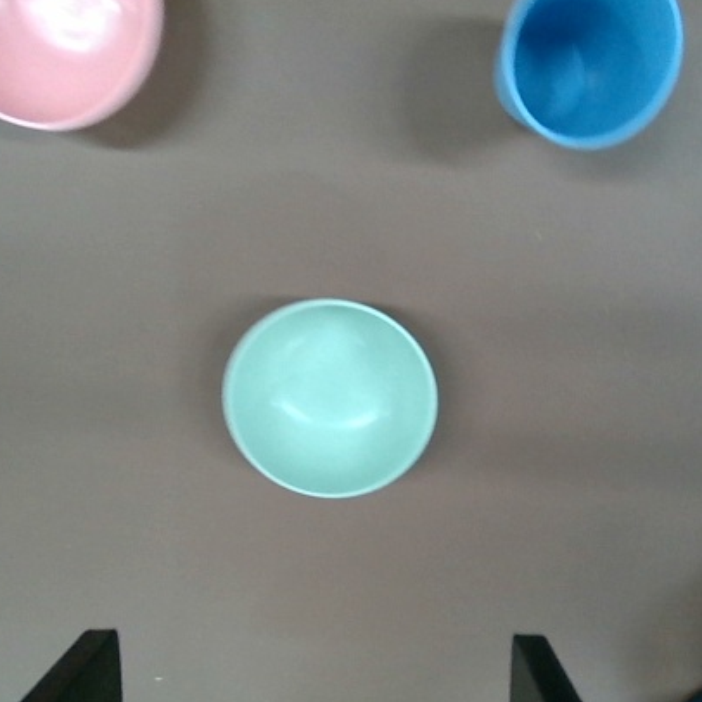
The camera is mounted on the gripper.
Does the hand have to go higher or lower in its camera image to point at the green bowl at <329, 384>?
Up.

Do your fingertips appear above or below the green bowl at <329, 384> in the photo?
Below.

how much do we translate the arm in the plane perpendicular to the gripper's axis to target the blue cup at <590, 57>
Right by 147 mm, up by 239 mm.

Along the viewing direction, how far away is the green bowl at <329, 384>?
480 mm.

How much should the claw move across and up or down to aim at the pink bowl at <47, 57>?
Left by 177 mm, up by 239 mm.

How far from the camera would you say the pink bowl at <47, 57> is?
396 mm.

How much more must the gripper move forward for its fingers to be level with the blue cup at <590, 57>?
260 mm.

